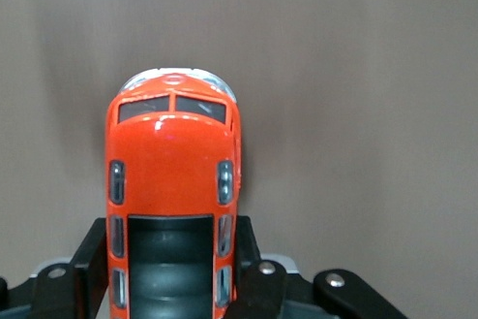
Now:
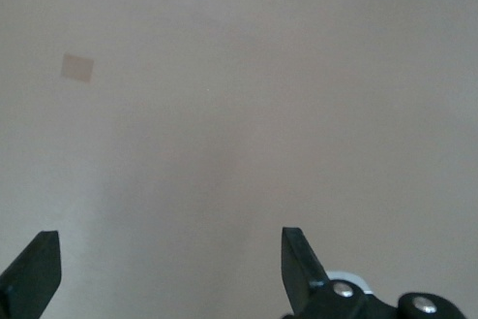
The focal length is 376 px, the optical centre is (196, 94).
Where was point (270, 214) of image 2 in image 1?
[305, 249]
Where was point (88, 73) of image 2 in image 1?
out of view
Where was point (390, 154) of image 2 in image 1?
out of view
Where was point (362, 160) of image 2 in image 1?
[470, 46]
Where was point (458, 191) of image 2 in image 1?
out of view
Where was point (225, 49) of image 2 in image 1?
out of view
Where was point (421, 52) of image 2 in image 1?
out of view
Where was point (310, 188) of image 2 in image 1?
[372, 158]
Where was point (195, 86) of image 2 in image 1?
[6, 32]
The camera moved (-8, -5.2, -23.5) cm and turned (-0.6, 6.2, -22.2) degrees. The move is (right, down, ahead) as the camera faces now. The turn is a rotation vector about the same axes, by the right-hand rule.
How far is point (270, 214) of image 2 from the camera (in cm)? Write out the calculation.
In image 1: (305, 249)
Lens distortion: small
Corrected for the turn = (305, 249) rotated by (0.6, -6.2, 22.2) degrees = (199, 263)
Parallax in x = 199 - 270 = -71 px
Pixels from centre = 199 - 196 = 3 px
Depth = (focal length * move right - pixels from centre * move ahead) / parallax = (376 * (-8) - 3 * (-23.5)) / (-71) = (-3008 - (-70.5)) / (-71) = -2937.5 / (-71) = 41.4 cm
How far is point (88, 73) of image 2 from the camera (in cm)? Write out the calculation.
In image 1: out of view, so can't triangulate
Depth by eye ≈ 37.1 cm
